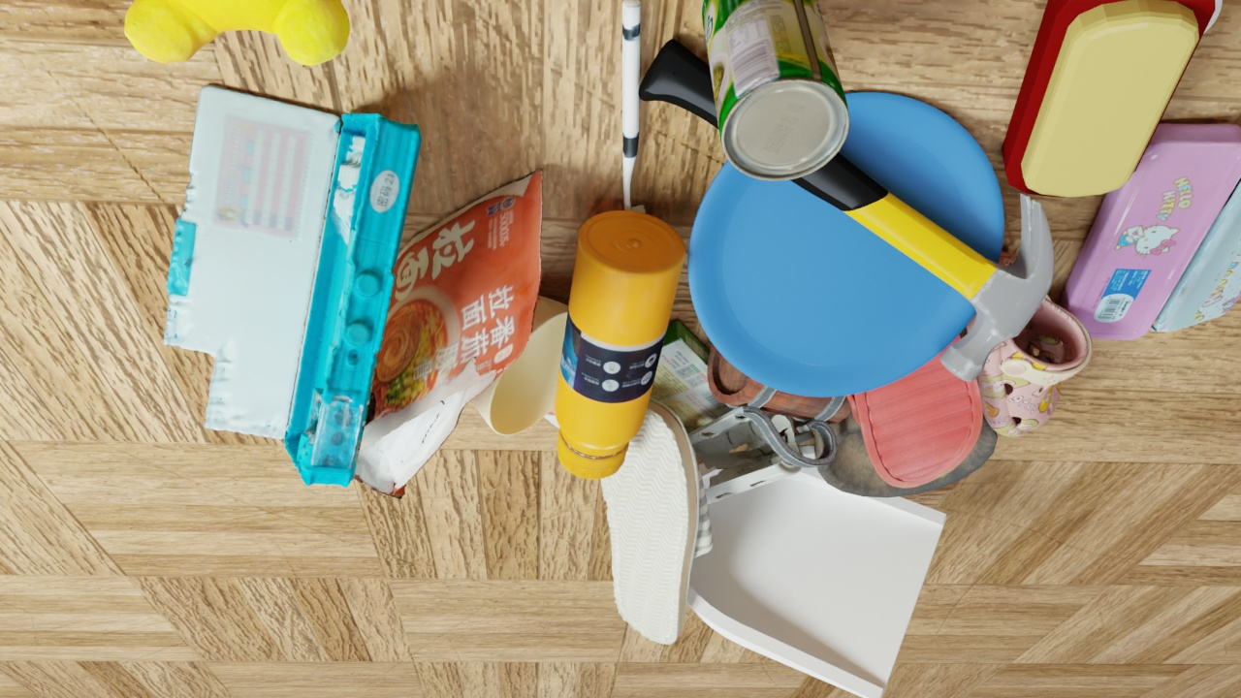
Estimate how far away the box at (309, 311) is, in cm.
57.7
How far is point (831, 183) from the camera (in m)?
0.575
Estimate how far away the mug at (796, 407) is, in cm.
75.5
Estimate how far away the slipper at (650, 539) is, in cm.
84.0
